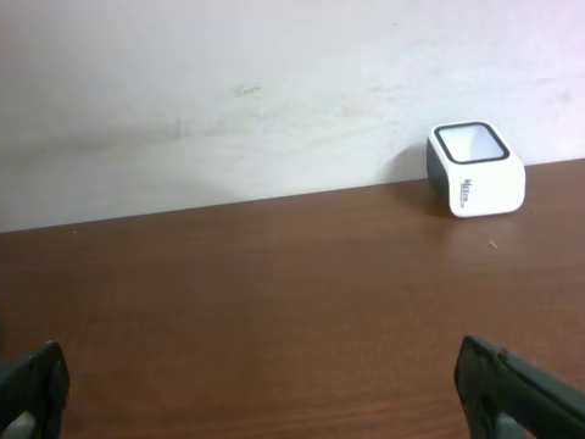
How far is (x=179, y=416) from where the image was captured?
0.295 metres

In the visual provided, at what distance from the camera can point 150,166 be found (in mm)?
612

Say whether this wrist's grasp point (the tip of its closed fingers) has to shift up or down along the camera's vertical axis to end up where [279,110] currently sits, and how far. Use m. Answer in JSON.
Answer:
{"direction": "up", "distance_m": 0.194}

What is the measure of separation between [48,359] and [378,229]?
0.458 meters

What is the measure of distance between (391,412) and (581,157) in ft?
1.841

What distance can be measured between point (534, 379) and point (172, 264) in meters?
0.464

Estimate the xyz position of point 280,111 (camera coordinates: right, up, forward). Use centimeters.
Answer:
(-1.8, 15.8, 58.2)

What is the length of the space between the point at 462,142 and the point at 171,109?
0.408m

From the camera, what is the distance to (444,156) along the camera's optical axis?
517 millimetres

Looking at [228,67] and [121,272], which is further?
[228,67]

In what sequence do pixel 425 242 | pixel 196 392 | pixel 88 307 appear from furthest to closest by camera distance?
pixel 425 242 → pixel 88 307 → pixel 196 392

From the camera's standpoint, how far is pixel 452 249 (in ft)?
1.497

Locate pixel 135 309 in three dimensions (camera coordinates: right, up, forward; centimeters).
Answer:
(-17.1, -9.8, 41.9)

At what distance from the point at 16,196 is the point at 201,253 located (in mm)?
371

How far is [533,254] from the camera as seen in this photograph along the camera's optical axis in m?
0.432

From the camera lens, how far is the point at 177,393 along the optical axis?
315 millimetres

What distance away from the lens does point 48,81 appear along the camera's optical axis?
1.792 ft

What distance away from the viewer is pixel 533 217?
0.499m

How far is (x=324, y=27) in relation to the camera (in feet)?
1.750

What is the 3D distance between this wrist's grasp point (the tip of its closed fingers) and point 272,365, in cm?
25.4

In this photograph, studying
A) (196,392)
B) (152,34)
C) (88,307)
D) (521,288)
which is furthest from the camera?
(152,34)

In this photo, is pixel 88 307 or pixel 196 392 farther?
pixel 88 307

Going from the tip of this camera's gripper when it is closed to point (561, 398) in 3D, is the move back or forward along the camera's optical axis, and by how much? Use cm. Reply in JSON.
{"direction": "back", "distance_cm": 2.6}

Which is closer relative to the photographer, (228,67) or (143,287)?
(143,287)

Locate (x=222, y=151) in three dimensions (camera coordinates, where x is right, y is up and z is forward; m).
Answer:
(-0.109, 0.104, 0.607)

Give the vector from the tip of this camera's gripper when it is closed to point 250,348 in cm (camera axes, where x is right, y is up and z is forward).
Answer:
(-3.0, -8.1, 25.7)

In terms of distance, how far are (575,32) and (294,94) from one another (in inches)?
15.07
